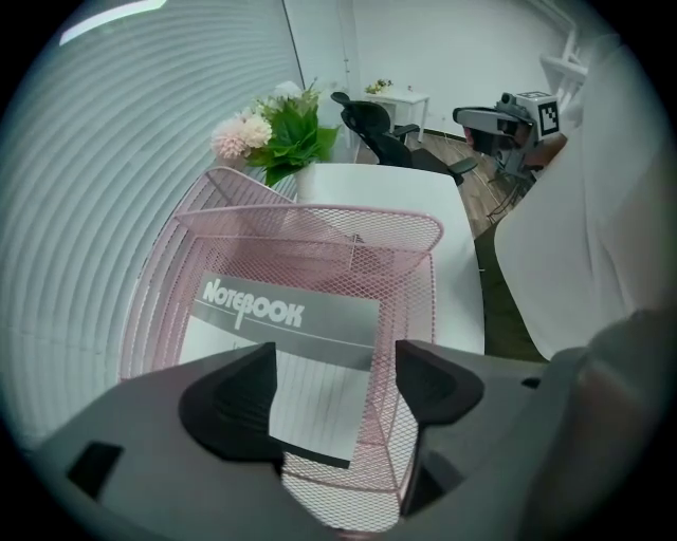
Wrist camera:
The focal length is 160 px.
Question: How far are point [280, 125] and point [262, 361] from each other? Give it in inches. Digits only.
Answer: 13.1

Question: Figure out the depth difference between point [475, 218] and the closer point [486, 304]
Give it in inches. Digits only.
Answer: 35.3

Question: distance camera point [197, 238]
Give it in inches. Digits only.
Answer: 7.5

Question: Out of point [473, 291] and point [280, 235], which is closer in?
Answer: point [280, 235]

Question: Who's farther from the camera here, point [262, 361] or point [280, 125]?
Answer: point [280, 125]

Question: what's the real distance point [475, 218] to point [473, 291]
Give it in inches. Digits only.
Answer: 55.3

